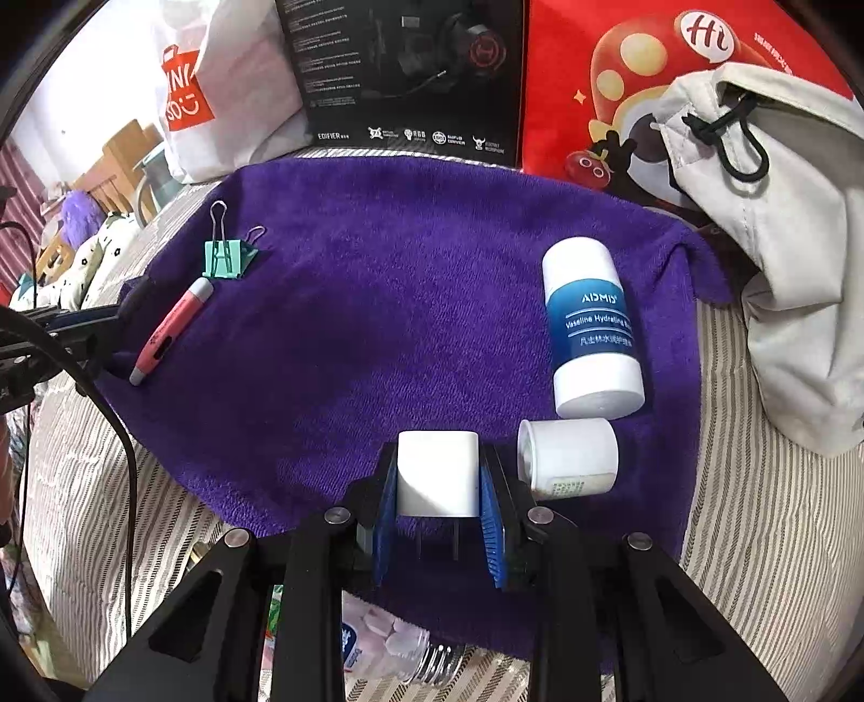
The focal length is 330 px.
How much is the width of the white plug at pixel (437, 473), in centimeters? 2.6 cm
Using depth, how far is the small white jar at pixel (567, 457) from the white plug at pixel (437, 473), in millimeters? 42 mm
